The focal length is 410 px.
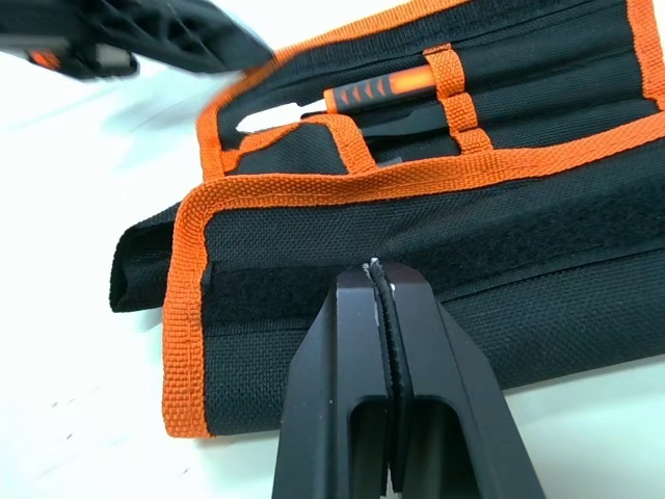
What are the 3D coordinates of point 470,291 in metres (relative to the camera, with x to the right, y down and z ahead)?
(0.034, 0.011, 0.101)

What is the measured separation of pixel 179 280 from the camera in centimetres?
10.6

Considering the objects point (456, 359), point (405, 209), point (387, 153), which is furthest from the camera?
point (387, 153)

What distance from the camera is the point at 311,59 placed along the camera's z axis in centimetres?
16.5

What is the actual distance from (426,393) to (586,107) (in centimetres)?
12.5

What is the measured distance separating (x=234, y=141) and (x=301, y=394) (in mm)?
122

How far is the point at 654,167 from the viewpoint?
0.106 m

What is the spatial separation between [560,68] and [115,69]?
0.183 metres

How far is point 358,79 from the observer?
15.7cm

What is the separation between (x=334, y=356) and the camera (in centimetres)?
6.5

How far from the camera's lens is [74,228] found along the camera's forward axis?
0.164 metres

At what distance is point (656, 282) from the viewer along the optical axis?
0.093 metres

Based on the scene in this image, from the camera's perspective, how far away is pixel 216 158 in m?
0.158

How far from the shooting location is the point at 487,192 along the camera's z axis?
4.58 inches

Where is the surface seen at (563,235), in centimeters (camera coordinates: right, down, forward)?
(5.8, -0.3, 10.1)

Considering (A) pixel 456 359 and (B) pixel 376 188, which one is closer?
(A) pixel 456 359

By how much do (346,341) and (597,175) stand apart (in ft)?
0.295

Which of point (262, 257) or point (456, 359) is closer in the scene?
point (456, 359)

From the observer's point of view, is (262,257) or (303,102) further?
(303,102)

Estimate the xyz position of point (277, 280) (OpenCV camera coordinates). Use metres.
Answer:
(-0.014, 0.009, 0.106)

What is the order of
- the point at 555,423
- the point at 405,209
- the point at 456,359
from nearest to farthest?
the point at 456,359 → the point at 555,423 → the point at 405,209

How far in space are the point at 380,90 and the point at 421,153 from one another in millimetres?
30
